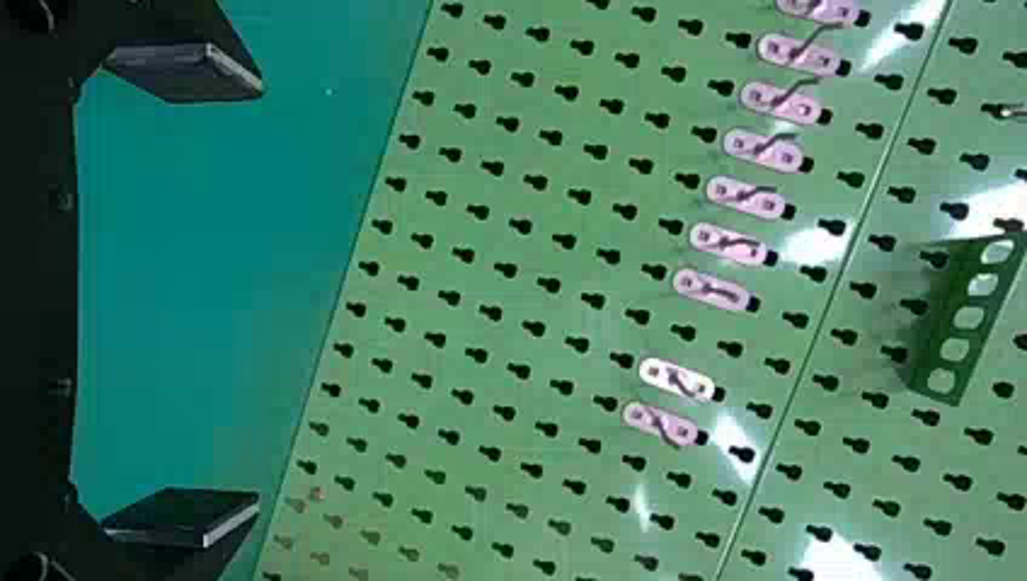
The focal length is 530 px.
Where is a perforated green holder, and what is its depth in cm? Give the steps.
Location: (974, 284)
Opposite edges: (920, 390), (982, 238)
Apparent span = √((982 - 920)² + (390 - 238)²) = 164 px
Physical span ≈ 18.7 cm
Distance = focal length × physical span / apparent span = 530 × 18.7 / 164 = 60.4 cm
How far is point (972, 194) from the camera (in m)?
0.614
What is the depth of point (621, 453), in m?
0.691
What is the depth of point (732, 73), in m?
0.650
